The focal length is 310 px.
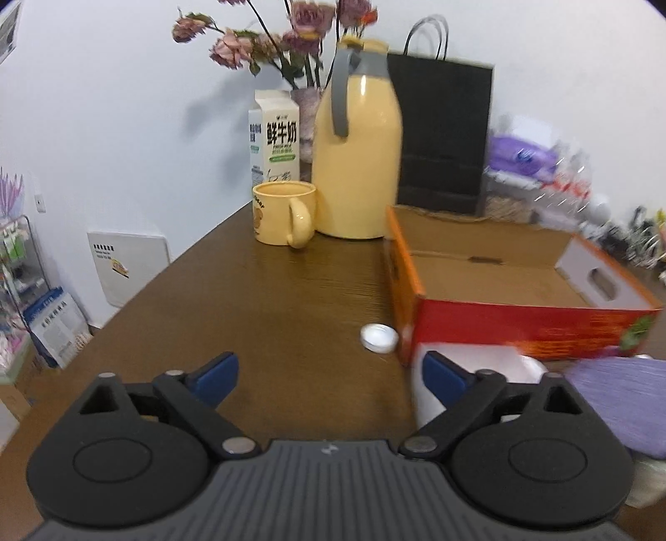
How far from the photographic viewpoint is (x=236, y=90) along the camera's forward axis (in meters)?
0.617

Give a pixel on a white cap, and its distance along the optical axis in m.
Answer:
(378, 337), 0.272 m

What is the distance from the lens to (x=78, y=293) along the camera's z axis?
1.116 m

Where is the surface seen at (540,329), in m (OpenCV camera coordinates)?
(0.175, 0.043, 0.214)

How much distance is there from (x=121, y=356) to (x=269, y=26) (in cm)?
70.9

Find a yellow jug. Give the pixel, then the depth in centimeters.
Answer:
(356, 158), 41.4 centimeters

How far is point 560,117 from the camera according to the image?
0.495 metres

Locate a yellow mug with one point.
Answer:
(283, 214)

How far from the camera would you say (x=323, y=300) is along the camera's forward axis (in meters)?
0.332

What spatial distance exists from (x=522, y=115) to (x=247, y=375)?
718 millimetres

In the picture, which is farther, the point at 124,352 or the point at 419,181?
the point at 419,181

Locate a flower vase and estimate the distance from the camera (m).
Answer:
(308, 108), 0.494 m

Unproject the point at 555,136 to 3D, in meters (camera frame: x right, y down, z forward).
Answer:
(0.516, -0.325, 0.520)

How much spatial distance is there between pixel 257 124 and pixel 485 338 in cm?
48.4

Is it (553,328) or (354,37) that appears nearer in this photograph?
(553,328)

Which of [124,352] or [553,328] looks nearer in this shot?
[553,328]

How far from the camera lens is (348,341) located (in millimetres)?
278

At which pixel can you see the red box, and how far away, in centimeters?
(500, 316), 20.8 centimeters

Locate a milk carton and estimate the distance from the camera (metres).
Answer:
(275, 142), 0.496 metres

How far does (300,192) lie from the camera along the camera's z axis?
48.2 cm

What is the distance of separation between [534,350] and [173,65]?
3.076 ft

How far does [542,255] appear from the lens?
41.7 centimetres

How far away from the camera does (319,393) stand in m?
0.225
